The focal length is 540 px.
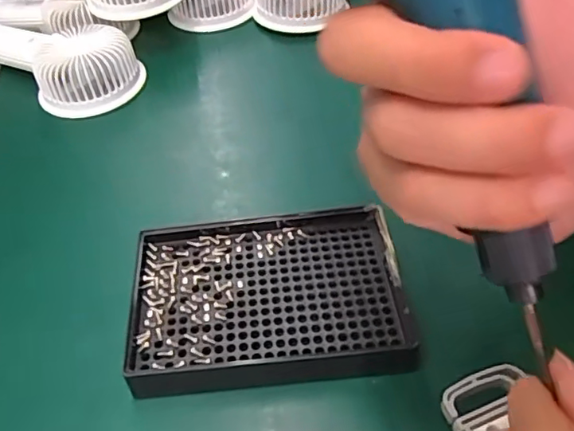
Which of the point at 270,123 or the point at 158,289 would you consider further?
the point at 270,123

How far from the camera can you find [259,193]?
35.7cm

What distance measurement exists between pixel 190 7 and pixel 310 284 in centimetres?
32.0

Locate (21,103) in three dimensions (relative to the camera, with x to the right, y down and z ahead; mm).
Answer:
(-224, -94, 434)

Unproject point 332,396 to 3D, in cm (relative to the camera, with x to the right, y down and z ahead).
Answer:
(2.1, 8.7, 26.9)

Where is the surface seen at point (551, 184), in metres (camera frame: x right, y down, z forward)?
(0.068, -0.008, 0.145)

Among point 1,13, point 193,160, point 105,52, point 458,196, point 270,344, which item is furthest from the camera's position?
point 1,13

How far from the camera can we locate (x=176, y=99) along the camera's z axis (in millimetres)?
433

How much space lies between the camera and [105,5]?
43.7 cm

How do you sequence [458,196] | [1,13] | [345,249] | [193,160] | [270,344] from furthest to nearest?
[1,13] > [193,160] > [345,249] > [270,344] > [458,196]

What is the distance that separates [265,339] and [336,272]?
2.12 inches

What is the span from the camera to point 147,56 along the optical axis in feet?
1.545

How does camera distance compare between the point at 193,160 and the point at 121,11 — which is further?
the point at 121,11

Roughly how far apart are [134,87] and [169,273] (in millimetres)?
201

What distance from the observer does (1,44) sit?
448 mm

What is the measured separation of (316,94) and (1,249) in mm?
248

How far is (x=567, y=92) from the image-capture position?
15.2 cm

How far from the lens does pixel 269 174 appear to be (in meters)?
0.365

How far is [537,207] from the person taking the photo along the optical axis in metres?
0.146

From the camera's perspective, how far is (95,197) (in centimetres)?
36.7

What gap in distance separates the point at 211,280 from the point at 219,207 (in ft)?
0.229

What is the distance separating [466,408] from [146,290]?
6.48 inches

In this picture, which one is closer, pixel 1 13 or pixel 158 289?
pixel 158 289
